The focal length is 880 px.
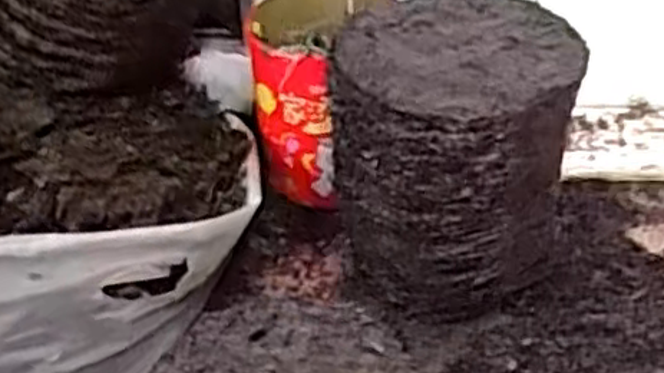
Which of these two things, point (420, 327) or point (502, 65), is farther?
point (420, 327)

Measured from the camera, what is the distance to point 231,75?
3.508 ft

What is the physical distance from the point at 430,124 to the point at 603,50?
14.94 inches

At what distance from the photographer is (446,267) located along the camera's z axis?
77.5cm

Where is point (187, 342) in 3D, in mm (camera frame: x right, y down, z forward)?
(-107, 117, 672)

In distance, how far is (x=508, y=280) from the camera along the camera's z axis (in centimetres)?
81.4

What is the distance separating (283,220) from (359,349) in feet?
1.001

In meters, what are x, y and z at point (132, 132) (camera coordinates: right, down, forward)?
(-0.190, -0.050, 0.899)

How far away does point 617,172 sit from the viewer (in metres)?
0.995

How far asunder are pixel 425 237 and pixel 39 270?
0.313 m

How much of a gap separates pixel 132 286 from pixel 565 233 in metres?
0.441

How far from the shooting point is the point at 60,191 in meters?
0.812

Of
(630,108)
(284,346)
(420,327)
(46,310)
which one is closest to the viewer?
(284,346)

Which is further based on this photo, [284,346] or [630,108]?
[630,108]

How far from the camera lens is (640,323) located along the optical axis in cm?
81.3

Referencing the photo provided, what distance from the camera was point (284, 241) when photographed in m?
0.924

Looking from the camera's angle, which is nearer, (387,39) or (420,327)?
(387,39)

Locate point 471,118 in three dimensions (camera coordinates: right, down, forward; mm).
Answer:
(105, -51, 662)

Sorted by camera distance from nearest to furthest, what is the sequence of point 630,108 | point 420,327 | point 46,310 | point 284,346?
point 284,346
point 46,310
point 420,327
point 630,108

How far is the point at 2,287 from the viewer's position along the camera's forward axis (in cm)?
72.9

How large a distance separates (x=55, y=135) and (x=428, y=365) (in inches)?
15.74

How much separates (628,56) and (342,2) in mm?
327

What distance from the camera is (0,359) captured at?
73.3 cm
